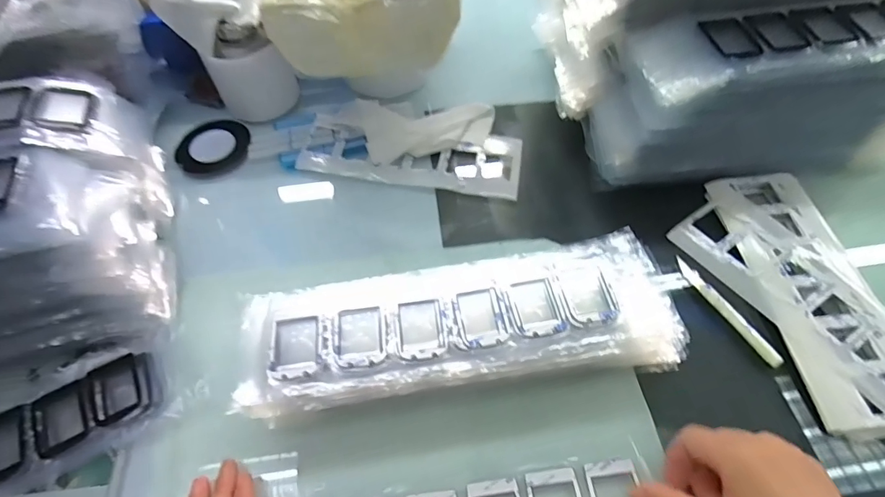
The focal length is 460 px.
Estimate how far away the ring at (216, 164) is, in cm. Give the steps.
Opposite edges: (176, 147), (248, 147)
Physical span across the view: about 7.9 cm
Span in the image = 248 - 176 = 72 px
Depth = focal length * physical span / span in the image = 460 * 7.9 / 72 = 50.5 cm
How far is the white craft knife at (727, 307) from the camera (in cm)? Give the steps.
Opposite edges: (676, 260), (780, 366)
Physical span across the view: about 12.4 cm
Span in the image = sqrt((780 - 676)^2 + (366 - 260)^2) = 148 px
Depth = focal length * physical span / span in the image = 460 * 12.4 / 148 = 38.5 cm
